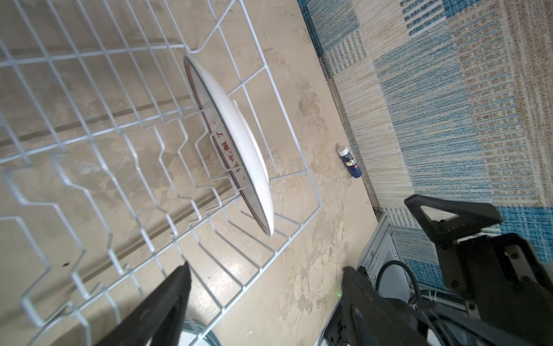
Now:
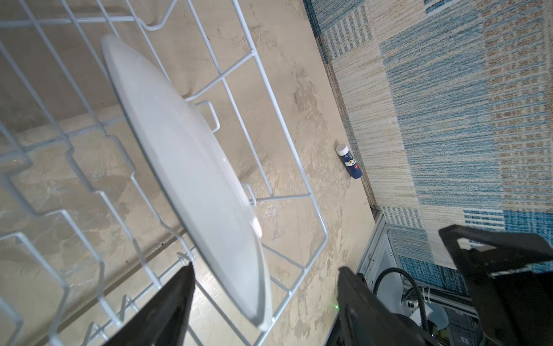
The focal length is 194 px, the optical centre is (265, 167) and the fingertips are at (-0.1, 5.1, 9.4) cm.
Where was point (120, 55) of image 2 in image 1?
[199, 64]
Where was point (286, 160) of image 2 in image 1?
[291, 155]
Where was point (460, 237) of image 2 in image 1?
[421, 205]
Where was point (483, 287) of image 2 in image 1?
[449, 251]
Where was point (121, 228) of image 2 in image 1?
[169, 190]
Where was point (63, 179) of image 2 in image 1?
[135, 151]
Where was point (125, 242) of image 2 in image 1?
[169, 200]
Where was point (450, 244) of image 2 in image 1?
[416, 212]
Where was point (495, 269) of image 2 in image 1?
[459, 235]
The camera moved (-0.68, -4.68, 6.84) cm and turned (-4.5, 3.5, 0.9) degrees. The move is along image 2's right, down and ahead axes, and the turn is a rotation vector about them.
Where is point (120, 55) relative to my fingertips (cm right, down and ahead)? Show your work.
Match in image 1: (199, 64)
Lens distortion: small
Without the rotation = (199, 64) rotated by (4.5, -3.5, -0.9) degrees = (180, 42)
Parallax in x = 180 - 120 = 60 px
Pixels from centre = 180 - 265 = -85 px
Depth = (focal length · move right - pixels from centre · move ahead) / parallax = (194 · (-0.68) - (-85) · 6.84) / 60 = (-131.92 - (-581.4)) / 60 = 449.48 / 60 = 7.5 cm
Right of the camera ≈ -5.6 cm
Down from the camera ≈ -4.1 cm
Offset = (right, down, depth) - fingertips = (-5.6, -4.1, 7.5) - (-0.1, 5.1, 9.4) = (-5.5, -9.2, -1.9) cm
Between the fingers? no
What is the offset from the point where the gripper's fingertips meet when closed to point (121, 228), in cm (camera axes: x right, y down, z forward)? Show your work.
Match in image 1: (169, 190)
Lens distortion: small
Without the rotation = (169, 190) rotated by (4.5, -3.5, -0.9) degrees = (155, 177)
Parallax in y = 177 - 228 = -51 px
Pixels from centre = 177 - 167 = 10 px
Depth = (focal length · move down - pixels from centre · move ahead) / parallax = (194 · (-4.68) - 10 · 6.84) / (-51) = (-907.92 - 68.4) / (-51) = -976.32 / (-51) = 19.1 cm
Right of the camera ≈ -14.2 cm
Down from the camera ≈ 5.7 cm
Offset = (right, down, depth) - fingertips = (-14.2, 5.7, 19.1) - (-0.1, 5.1, 9.4) = (-14.1, 0.6, 9.7) cm
Between the fingers? no
